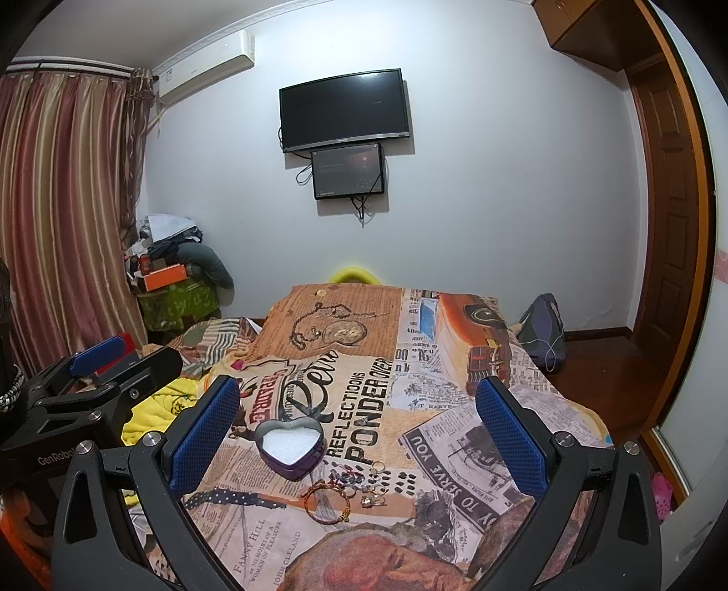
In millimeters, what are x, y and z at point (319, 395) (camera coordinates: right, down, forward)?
(-63, 167, 474)

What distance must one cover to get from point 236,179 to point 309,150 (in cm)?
54.2

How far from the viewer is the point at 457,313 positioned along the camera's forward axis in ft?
2.74

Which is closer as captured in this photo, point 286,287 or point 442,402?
point 442,402

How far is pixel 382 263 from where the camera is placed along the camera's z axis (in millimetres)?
1636

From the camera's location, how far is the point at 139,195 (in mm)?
1701

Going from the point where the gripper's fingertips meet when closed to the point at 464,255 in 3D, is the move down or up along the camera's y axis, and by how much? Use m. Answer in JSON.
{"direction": "up", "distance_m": 0.301}

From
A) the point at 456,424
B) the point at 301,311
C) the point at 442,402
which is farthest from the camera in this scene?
the point at 301,311

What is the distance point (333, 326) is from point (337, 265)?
2.910 ft

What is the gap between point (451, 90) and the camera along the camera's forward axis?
120.5cm

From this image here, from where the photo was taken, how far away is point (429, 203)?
1467mm

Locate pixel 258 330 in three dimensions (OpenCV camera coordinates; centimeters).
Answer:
(-42.0, 12.7, 116.8)

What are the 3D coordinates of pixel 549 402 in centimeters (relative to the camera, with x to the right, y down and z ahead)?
(34.7, 18.1, 38.9)

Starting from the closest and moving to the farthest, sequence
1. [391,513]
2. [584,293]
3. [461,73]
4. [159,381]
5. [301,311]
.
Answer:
[159,381], [391,513], [301,311], [461,73], [584,293]

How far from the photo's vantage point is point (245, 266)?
71.17 inches

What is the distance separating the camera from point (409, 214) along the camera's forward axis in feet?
4.95

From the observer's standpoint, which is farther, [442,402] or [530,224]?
[530,224]

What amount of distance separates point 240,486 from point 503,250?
1.64 metres

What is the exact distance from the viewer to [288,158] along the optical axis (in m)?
1.52

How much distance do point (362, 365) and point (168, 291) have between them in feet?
4.73

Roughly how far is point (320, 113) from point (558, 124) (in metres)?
1.45

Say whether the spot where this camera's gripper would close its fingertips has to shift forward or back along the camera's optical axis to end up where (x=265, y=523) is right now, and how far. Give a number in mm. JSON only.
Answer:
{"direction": "forward", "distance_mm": 114}

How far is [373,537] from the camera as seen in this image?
0.23 meters

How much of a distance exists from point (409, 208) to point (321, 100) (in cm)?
82.2

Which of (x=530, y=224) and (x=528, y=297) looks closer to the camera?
(x=530, y=224)

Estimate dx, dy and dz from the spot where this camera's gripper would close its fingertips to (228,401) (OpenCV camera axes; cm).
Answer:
(-5.1, 0.3, -3.1)

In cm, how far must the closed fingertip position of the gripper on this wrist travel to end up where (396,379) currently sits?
42.2
